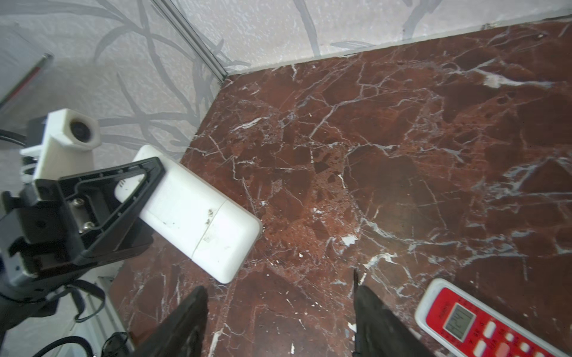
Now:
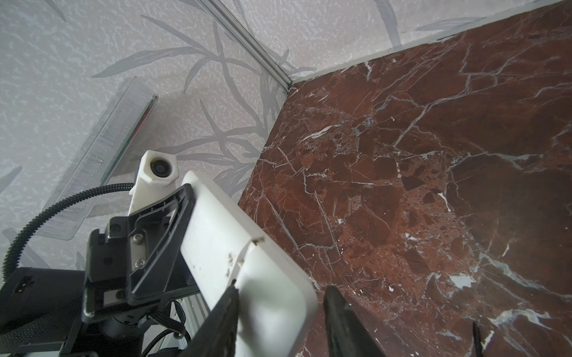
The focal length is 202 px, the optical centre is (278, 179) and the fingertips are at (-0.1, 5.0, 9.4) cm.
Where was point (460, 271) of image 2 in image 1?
[348, 233]
